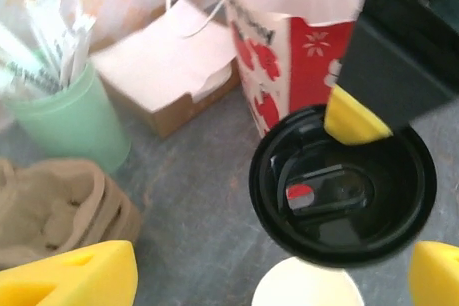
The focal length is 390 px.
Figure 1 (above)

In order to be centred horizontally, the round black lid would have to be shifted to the left.
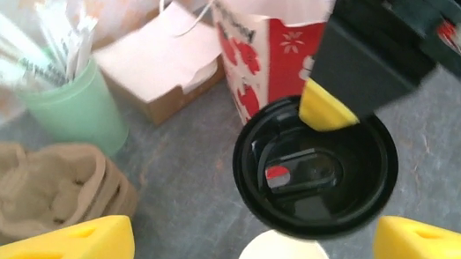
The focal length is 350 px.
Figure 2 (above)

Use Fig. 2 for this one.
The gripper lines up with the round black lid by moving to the right.
